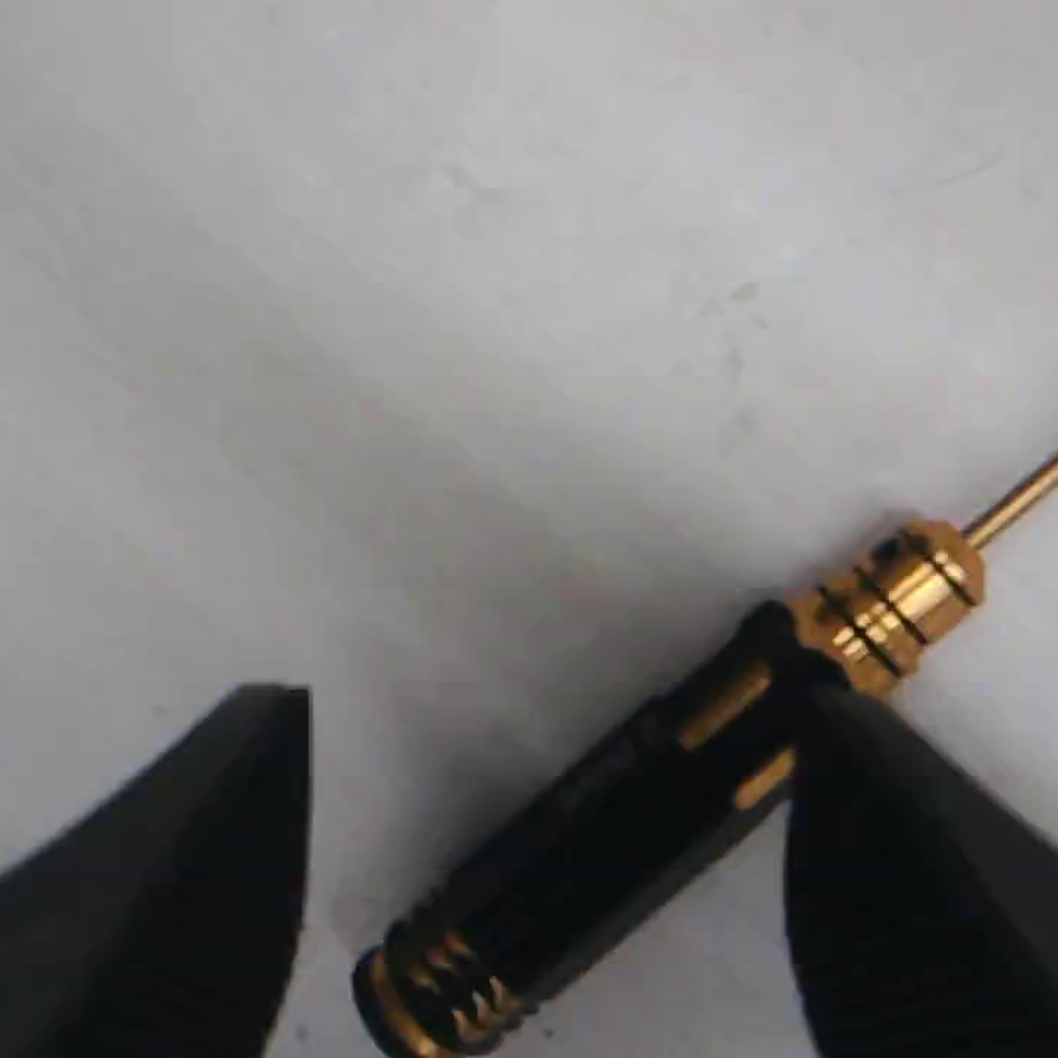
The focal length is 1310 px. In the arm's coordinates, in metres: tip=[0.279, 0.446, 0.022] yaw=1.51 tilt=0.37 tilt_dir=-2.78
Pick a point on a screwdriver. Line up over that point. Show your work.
Screwdriver: pixel (678, 783)
Where the gripper would land: (595, 705)
Gap right in the image: about 0.010 m
Gap up in the image: about -0.005 m
Image right, in the arm's axes = (cos(yaw), sin(yaw)) = (cos(1.51), sin(1.51)) = (0.061, 0.998)
Image up, in the arm's axes = (-sin(yaw), cos(yaw)) = (-0.998, 0.061)
Move = gap right * image right + gap up * image up = 0.010 * (0.061, 0.998) + (-0.005) * (-0.998, 0.061) = (0.006, 0.010) m
Target = tip + move = (0.279, 0.446) + (0.006, 0.010) = (0.285, 0.456) m
Distance to move = sqrt(0.006^2 + 0.010^2) = 0.012 m
Lined up already (within 0.02 m)? 0.012 < 0.02, so yes
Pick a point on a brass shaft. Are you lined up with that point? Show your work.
Brass shaft: pixel (1017, 504)
Where the gripper would land: (595, 705)
Gap right in the image: about 0.048 m
Gap up in the image: about 0.026 m
Image right, in the arm's axes = (cos(yaw), sin(yaw)) = (cos(1.51), sin(1.51)) = (0.061, 0.998)
Image up, in the arm's axes = (-sin(yaw), cos(yaw)) = (-0.998, 0.061)
Move = gap right * image right + gap up * image up = 0.048 * (0.061, 0.998) + 0.026 * (-0.998, 0.061) = (-0.023, 0.049) m
Target = tip + move = (0.279, 0.446) + (-0.023, 0.049) = (0.256, 0.495) m
Distance to move = sqrt((-0.023)^2 + 0.049^2) = 0.054 m
Lined up (within 0.02 m)? 0.054 >= 0.02, so no
